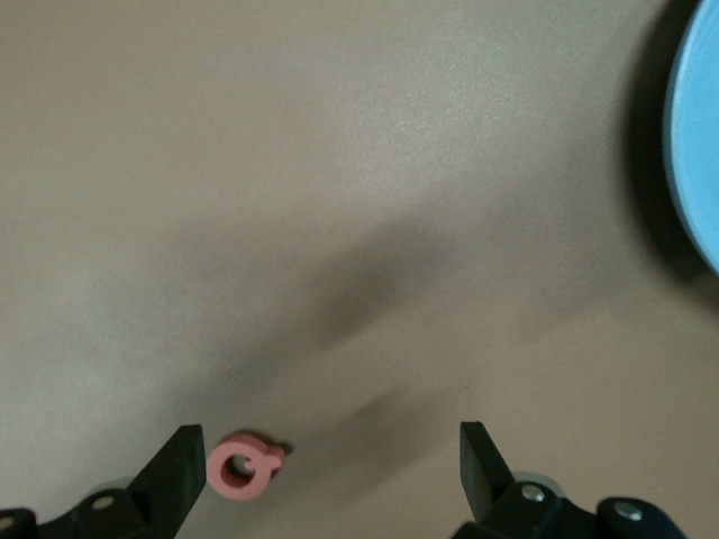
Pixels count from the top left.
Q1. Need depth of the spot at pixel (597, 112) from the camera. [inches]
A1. 7.8 in.

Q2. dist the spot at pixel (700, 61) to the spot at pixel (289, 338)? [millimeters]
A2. 222 mm.

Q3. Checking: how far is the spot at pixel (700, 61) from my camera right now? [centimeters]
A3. 18.7 cm.

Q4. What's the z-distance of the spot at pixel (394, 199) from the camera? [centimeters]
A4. 20.4 cm.

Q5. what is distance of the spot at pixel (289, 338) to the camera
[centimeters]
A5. 21.4 cm.

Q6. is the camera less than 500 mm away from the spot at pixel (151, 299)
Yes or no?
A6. Yes.

